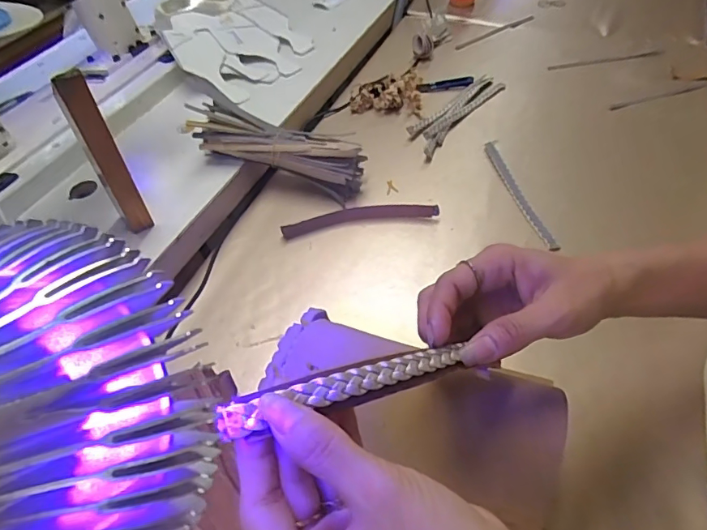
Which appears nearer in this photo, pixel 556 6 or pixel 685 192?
pixel 685 192

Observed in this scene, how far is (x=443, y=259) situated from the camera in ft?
1.779

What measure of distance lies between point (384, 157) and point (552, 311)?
0.421m

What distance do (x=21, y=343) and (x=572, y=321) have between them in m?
0.260

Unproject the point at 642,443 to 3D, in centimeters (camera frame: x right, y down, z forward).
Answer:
(23.5, 14.6, 39.2)

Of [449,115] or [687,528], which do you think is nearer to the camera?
[687,528]

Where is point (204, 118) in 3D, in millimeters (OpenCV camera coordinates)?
(-182, -179, 588)

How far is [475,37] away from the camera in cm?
85.4

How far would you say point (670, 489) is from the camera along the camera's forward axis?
0.369 metres

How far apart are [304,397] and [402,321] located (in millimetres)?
300

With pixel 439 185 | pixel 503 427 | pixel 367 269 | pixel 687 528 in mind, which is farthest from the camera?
pixel 439 185

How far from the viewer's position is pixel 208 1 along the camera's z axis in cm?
81.8

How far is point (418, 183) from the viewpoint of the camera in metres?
0.611

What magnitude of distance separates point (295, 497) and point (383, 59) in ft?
2.579

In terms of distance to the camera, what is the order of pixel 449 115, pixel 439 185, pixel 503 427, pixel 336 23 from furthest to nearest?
pixel 336 23 > pixel 449 115 > pixel 439 185 > pixel 503 427

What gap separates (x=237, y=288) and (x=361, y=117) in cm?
34.6

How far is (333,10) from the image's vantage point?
2.866 ft

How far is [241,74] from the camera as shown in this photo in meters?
0.740

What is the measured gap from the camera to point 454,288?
277mm

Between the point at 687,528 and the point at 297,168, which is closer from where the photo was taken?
the point at 687,528

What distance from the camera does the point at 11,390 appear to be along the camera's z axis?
3.60 inches

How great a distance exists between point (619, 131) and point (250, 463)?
2.188 ft

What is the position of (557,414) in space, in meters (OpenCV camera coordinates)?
(0.129, 0.094, 0.303)
